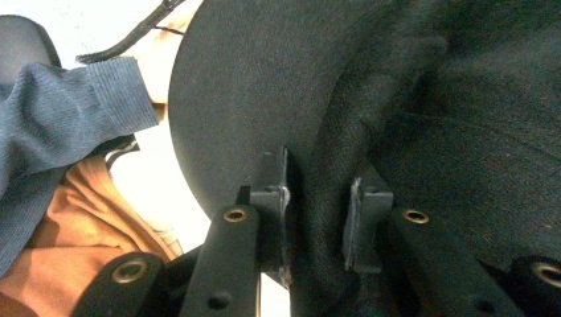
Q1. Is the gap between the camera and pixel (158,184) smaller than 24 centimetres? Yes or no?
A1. no

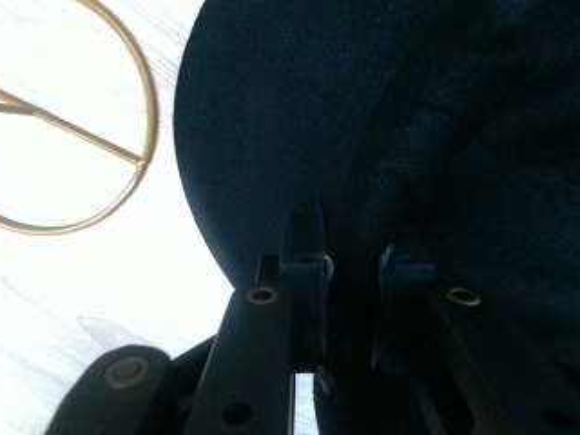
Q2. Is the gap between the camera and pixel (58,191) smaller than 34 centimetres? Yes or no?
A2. yes

